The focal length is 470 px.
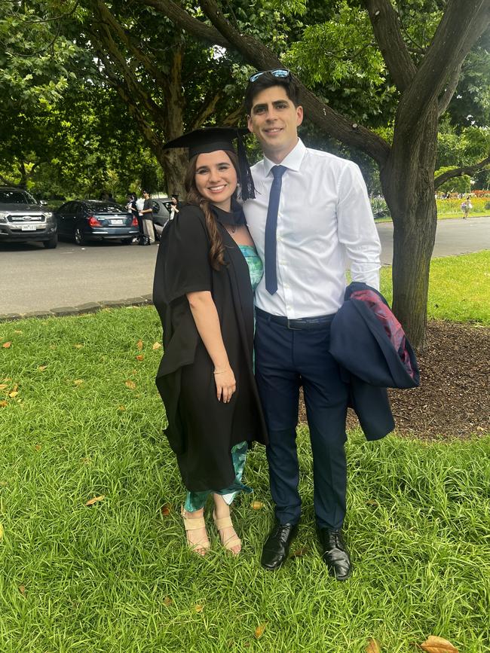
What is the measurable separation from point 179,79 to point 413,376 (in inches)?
494

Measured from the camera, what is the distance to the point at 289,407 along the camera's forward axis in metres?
2.20

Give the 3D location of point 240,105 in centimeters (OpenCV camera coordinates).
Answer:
(-14, -619, 1306)

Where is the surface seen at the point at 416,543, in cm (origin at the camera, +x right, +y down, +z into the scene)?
(83, 105, 226)

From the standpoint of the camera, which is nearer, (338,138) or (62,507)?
(62,507)

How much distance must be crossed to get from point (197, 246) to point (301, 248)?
45 cm

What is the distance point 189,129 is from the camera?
1459 cm

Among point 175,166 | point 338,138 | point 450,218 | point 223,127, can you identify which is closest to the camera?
point 223,127

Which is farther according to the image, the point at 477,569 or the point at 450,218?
the point at 450,218

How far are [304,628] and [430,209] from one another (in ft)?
11.2

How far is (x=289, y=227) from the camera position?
6.47ft

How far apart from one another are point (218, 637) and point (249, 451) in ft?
4.32

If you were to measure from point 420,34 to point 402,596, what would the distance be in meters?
5.16

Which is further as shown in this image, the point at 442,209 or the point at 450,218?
the point at 442,209

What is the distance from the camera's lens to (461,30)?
2.92m

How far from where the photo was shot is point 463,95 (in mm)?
10555

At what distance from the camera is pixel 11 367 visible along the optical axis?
14.4 ft

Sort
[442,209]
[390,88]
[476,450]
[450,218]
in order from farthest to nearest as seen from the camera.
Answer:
[442,209] → [450,218] → [390,88] → [476,450]

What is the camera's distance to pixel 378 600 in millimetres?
2010

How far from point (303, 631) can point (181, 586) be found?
1.90 ft

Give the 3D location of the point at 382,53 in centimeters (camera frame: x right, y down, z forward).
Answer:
(115, -229, 392)

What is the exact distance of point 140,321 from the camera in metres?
5.78

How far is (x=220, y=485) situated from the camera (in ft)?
6.88
